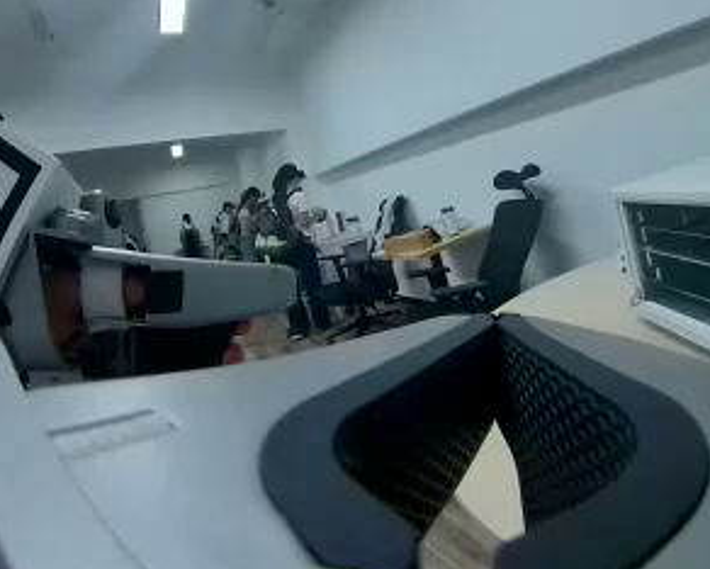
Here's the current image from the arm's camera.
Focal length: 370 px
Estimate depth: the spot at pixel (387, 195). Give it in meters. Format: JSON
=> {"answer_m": 3.32}
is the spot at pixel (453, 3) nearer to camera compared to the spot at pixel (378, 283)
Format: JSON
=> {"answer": true}
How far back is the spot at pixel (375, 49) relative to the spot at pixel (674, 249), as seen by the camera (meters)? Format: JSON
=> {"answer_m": 2.05}
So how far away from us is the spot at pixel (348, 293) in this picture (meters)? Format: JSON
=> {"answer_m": 3.21}
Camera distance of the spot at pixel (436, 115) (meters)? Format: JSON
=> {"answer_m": 2.15}
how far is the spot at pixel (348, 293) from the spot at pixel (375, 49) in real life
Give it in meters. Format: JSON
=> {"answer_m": 1.96}
